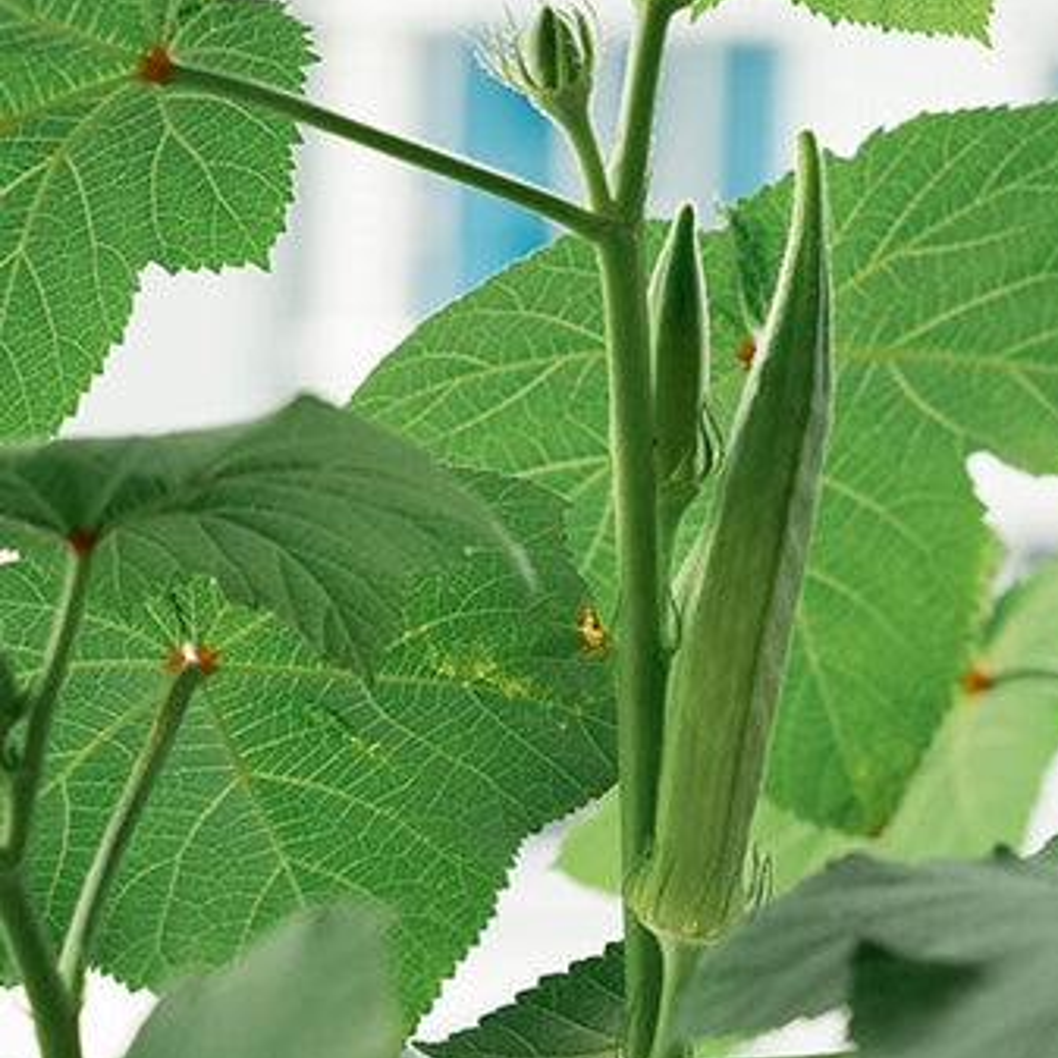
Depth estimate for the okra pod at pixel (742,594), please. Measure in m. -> About 0.635m.
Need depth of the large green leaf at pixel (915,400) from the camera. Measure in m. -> About 0.800m.
